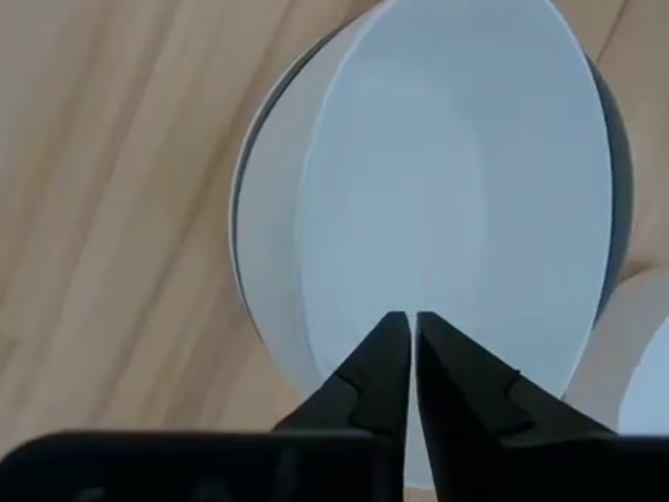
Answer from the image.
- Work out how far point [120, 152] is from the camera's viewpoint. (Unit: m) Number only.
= 0.205
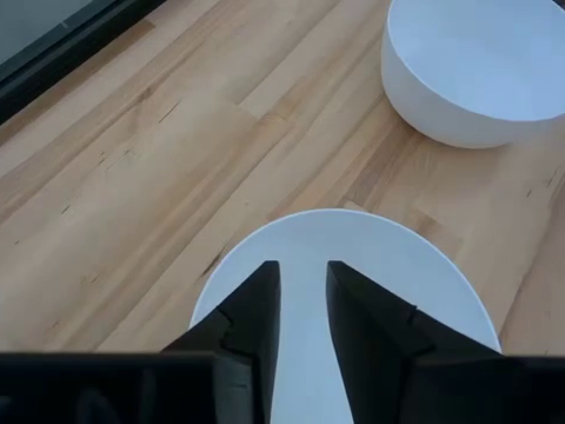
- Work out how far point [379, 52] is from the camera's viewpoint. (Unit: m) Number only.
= 0.359
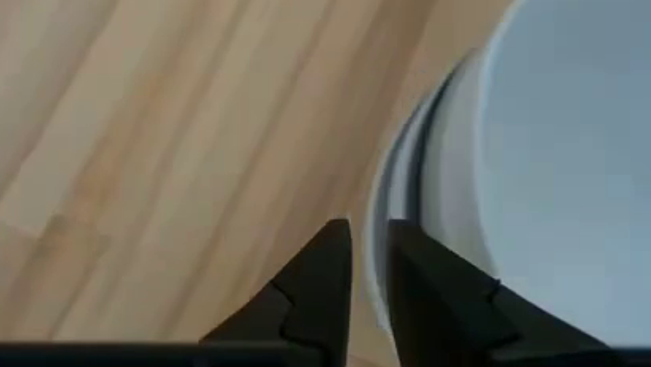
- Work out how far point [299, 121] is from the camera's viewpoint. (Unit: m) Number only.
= 0.249
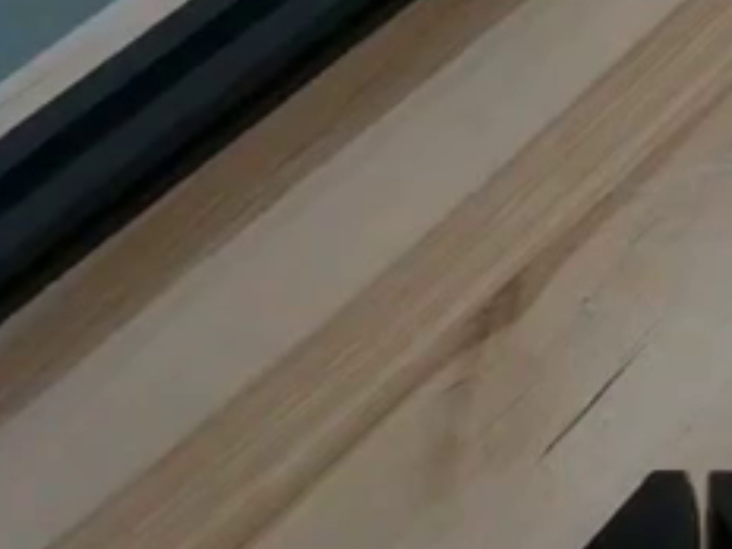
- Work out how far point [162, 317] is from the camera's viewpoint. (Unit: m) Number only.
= 0.225
